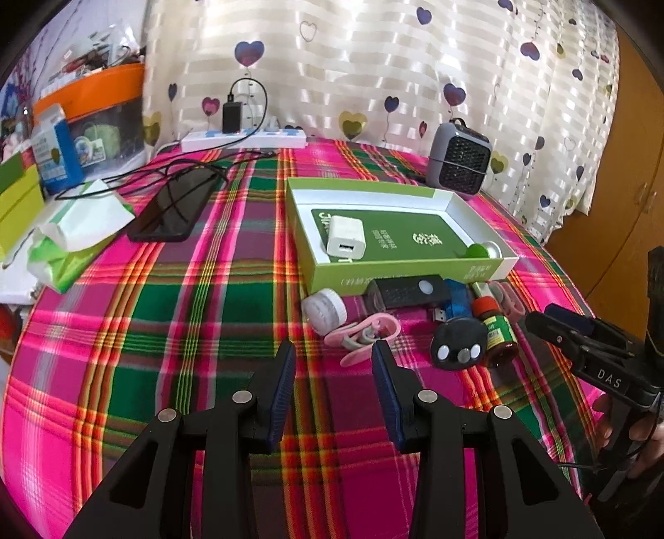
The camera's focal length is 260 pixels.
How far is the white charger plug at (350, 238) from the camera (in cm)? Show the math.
Physical size ≈ 3.2 cm
Opposite edges: (328, 235), (365, 240)
Size in the image = √((365 - 328)² + (240 - 235)²) = 37 px
Depth = focal length · physical size / size in the image = 260 · 3.2 / 37 = 22.5 cm
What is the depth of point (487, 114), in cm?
46.9
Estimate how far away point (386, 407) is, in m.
0.083
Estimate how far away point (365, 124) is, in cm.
52.9
